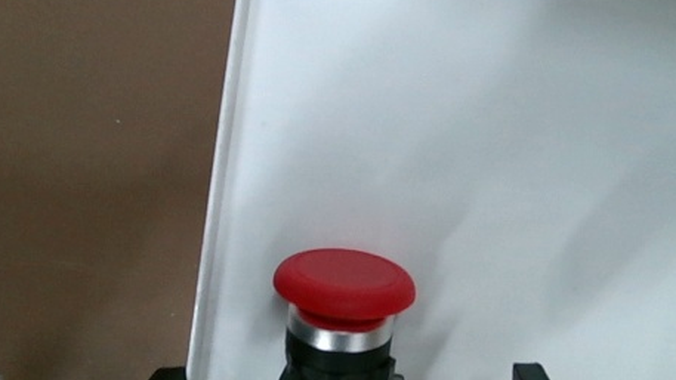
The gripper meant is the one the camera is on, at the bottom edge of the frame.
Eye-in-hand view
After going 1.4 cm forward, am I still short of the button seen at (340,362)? yes
